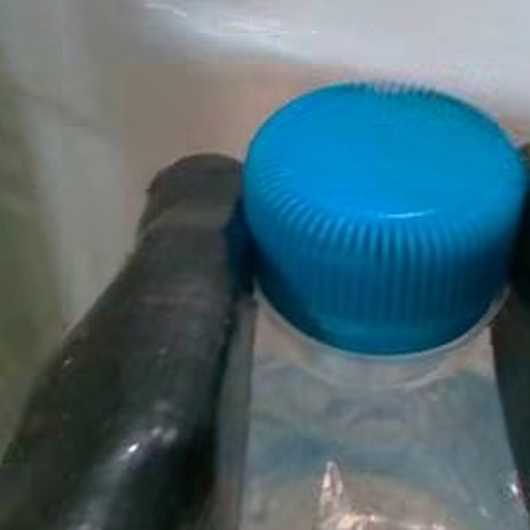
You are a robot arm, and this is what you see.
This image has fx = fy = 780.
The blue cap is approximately 2.8 centimeters in width.
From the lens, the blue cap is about 7.5 centimeters away.
